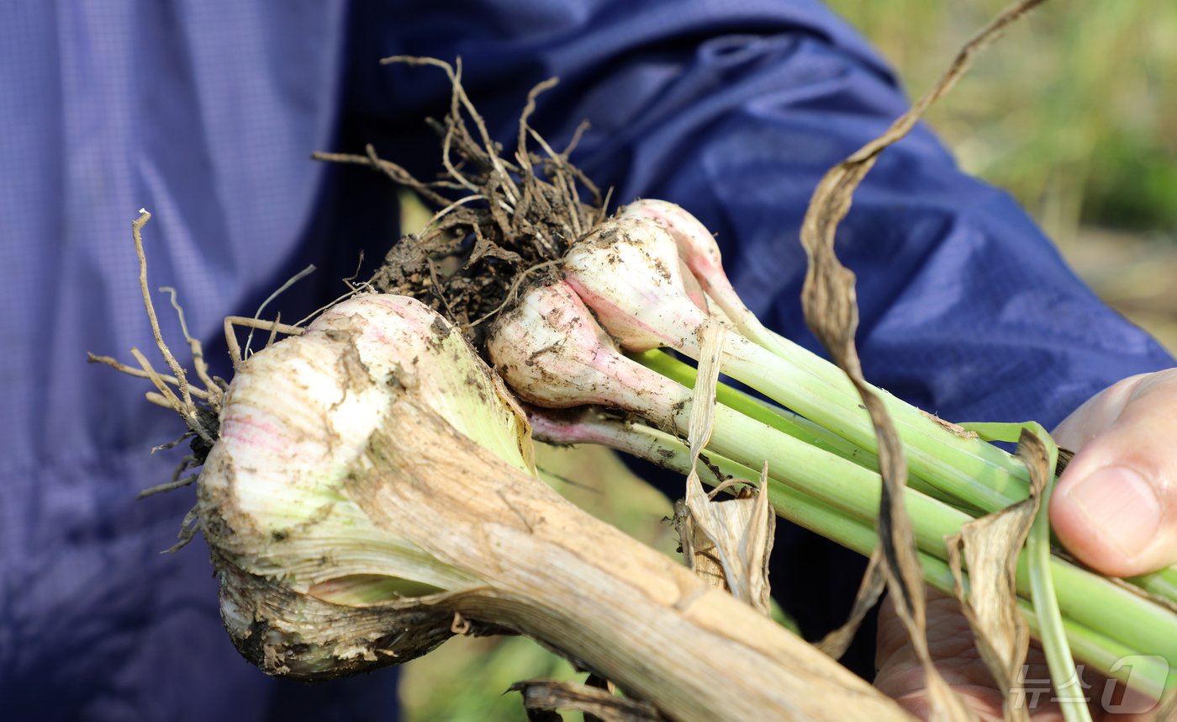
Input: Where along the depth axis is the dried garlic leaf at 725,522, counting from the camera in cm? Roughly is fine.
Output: about 17 centimeters
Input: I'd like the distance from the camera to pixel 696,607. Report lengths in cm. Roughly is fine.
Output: about 15 centimeters
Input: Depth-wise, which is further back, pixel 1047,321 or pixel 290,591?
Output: pixel 1047,321
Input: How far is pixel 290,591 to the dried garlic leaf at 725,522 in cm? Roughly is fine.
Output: about 7 centimeters
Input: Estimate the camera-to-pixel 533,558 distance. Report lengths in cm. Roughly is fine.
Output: about 15 centimeters
